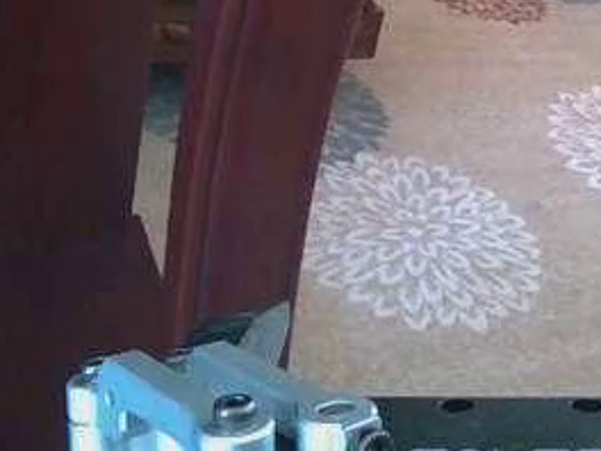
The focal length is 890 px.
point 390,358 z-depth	94.1 cm
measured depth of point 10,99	77.4 cm
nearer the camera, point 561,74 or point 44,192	point 44,192
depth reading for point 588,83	155.2 cm
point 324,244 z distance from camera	106.7 cm
